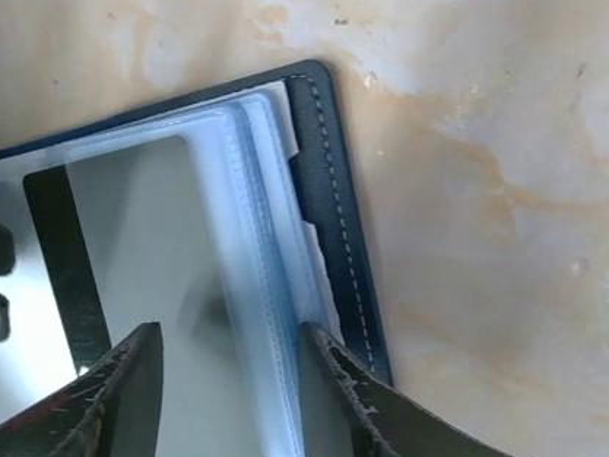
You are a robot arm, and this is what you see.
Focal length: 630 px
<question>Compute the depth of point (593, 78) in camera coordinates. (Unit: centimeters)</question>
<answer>Along the camera's viewing axis, point (593, 78) is 12.3 centimeters out.</answer>
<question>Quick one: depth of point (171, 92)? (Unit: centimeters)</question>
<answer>Point (171, 92) has a depth from the camera of 15.7 centimeters.</answer>
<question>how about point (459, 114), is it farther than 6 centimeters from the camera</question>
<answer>Yes.</answer>
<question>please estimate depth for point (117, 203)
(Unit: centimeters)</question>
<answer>Looking through the camera, point (117, 203) is about 16.2 centimeters away.</answer>
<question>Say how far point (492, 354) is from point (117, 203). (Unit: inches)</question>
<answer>The vector from point (492, 354) to point (117, 203) has a length of 3.9 inches.</answer>
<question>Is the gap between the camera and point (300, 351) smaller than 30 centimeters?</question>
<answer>Yes.</answer>
